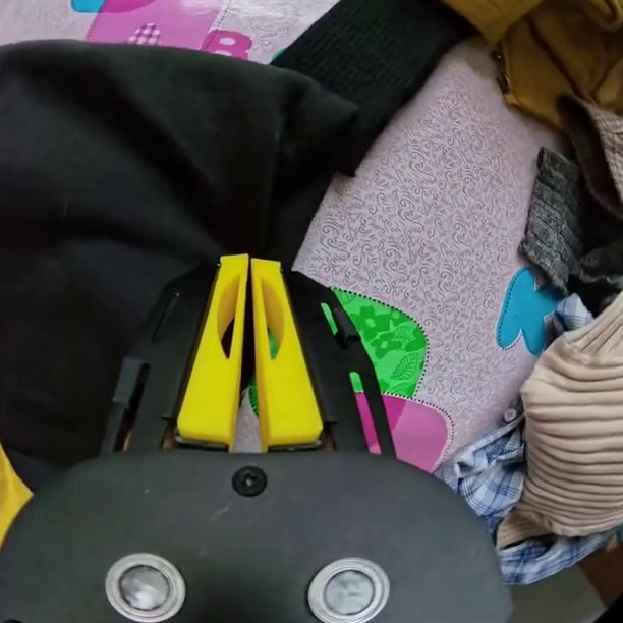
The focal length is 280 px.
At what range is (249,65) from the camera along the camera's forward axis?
12.4cm

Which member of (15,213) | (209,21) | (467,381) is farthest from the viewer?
(467,381)

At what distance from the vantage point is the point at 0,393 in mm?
125

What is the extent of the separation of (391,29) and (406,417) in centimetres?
32.8

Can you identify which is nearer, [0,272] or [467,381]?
[0,272]

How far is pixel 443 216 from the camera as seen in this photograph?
211 mm

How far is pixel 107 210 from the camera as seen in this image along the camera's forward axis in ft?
0.421

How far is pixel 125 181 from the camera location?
0.129 metres

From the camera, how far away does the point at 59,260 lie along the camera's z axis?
0.423 feet

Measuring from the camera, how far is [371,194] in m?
0.199

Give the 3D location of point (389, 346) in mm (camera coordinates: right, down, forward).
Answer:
(63, 29, 229)

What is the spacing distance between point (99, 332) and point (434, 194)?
0.263 m

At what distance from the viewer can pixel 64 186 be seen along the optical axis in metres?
0.113

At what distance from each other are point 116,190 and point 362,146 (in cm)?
16.8

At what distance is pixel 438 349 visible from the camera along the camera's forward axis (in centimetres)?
23.6

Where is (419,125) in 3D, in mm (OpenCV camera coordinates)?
(95, -140, 190)

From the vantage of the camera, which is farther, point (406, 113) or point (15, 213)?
point (406, 113)

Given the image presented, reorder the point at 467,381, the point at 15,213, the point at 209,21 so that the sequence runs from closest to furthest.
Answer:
the point at 15,213
the point at 209,21
the point at 467,381

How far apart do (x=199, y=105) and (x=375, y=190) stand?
0.450 ft

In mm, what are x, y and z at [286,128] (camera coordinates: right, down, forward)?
(-11, -111, 150)

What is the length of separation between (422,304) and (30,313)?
0.962ft

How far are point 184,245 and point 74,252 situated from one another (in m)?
0.074
